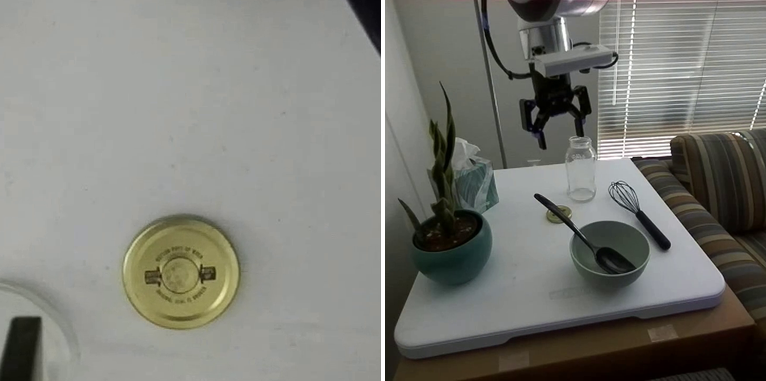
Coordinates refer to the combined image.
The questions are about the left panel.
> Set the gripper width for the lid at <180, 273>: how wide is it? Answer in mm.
Approximately 66 millimetres.
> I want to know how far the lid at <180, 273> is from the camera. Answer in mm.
366 millimetres from the camera.
